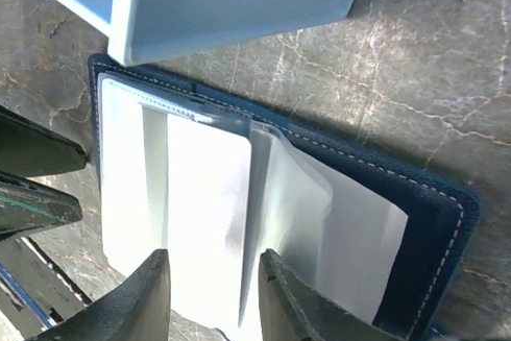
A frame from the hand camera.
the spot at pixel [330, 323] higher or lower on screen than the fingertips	lower
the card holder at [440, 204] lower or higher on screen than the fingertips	higher
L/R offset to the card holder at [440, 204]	right 6.2 centimetres
